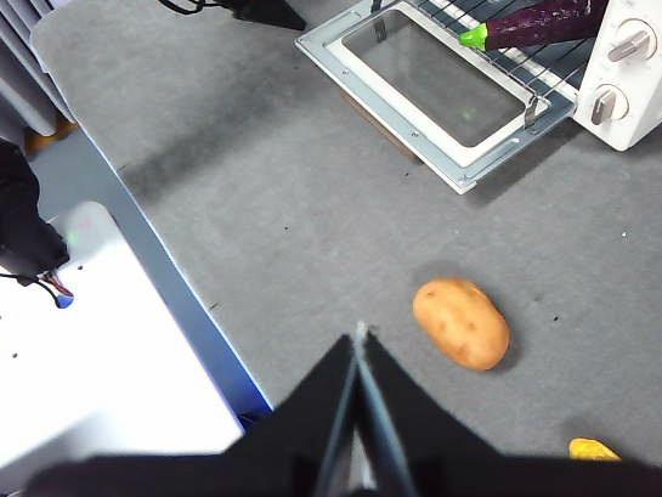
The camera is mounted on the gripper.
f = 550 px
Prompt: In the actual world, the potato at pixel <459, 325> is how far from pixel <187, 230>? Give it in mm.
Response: approximately 309mm

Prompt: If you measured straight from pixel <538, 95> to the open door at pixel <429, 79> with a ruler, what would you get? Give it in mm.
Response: approximately 149mm

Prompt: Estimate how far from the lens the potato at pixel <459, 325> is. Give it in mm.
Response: approximately 455mm

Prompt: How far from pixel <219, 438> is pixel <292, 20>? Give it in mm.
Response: approximately 513mm

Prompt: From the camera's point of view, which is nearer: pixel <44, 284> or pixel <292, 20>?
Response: pixel <44, 284>

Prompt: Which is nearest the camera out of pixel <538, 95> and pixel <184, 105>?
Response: pixel <538, 95>

